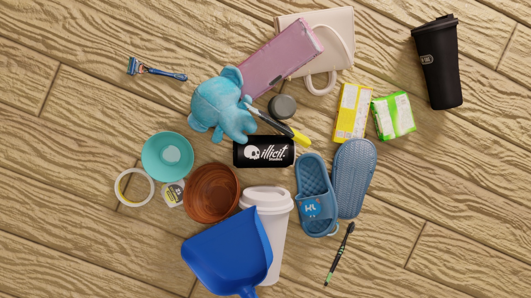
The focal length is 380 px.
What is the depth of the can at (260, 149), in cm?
91.7
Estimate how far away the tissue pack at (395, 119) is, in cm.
96.5
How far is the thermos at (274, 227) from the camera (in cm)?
92.1
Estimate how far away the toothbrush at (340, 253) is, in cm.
99.5
